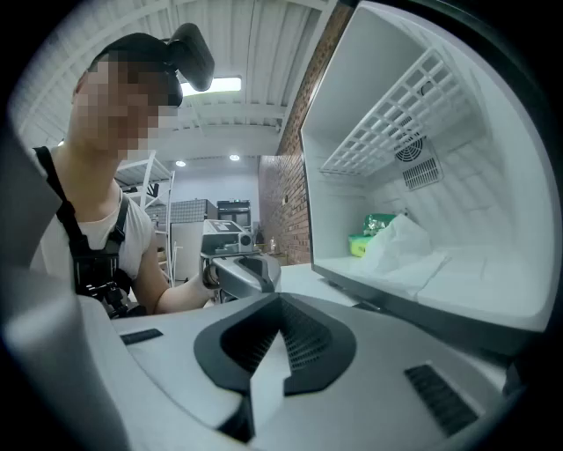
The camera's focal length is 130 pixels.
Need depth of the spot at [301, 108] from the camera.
Roughly 1184 mm.

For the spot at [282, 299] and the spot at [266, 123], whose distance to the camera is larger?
The spot at [266, 123] sits farther back.

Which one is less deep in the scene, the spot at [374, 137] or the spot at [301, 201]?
Pretty sure it's the spot at [374, 137].

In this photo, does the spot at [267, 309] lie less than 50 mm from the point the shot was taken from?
no

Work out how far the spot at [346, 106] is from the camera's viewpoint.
Maybe 250 mm.

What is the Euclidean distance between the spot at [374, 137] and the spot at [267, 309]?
Just about 335 mm.

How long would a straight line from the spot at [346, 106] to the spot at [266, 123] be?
About 2666 mm, straight-line.

